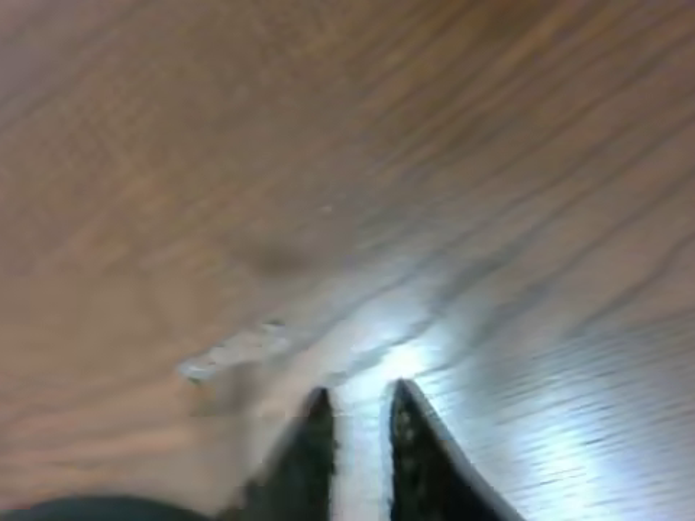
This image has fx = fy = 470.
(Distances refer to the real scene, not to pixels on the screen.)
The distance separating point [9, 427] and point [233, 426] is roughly 167 millimetres.
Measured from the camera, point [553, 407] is 206 millimetres away.
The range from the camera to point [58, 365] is 274 millimetres.
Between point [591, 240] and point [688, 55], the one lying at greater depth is point [591, 240].
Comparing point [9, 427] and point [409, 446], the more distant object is point [9, 427].
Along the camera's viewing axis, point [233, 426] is 257 millimetres out.
